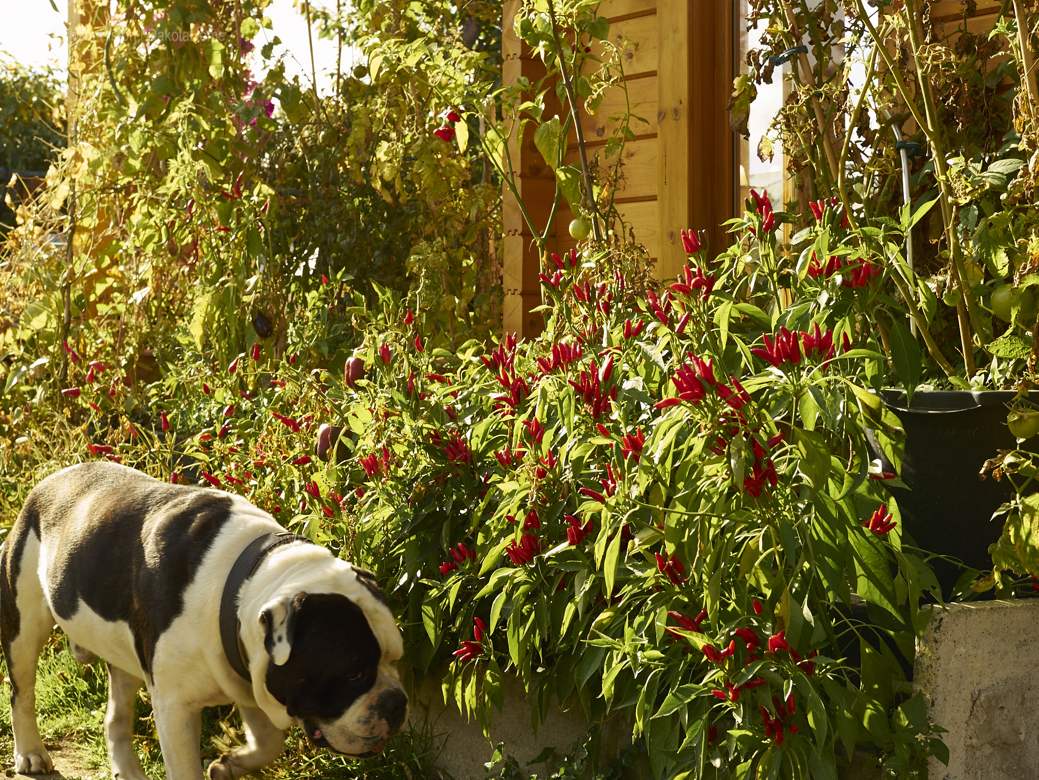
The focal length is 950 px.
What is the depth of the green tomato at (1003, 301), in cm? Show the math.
Opposite edges: (1008, 283), (1004, 322)
Physical size ~ 8.5 cm
Size in the image = sqrt((1008 - 1004)**2 + (322 - 283)**2) = 39 px
Distance = focal length * physical size / size in the image = 950 * 8.5 / 39 = 207.1 cm
